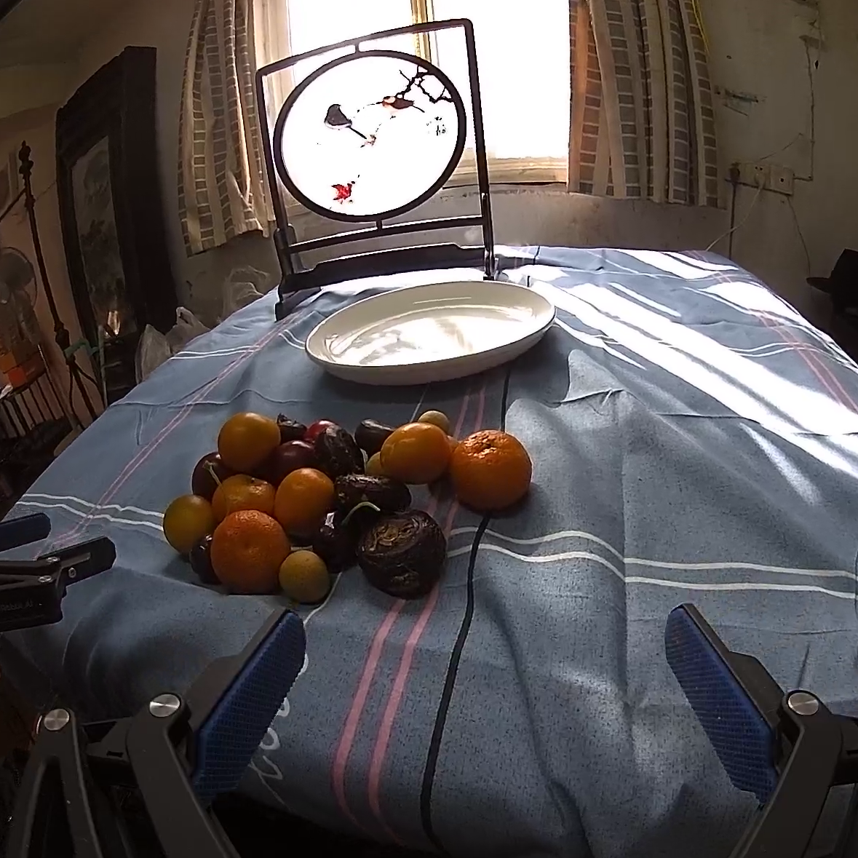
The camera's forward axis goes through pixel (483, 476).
Where would the tangerine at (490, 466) be in the camera's coordinate system (x right, y down, z forward)? Give x, y, z in centimeters. (0.2, -1.0, 23.5)
